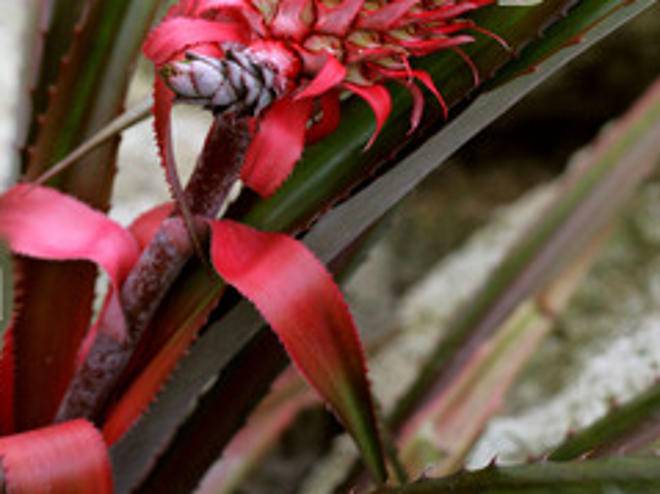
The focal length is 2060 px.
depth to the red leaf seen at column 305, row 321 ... 67.3 cm
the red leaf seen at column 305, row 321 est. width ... 2.4 cm
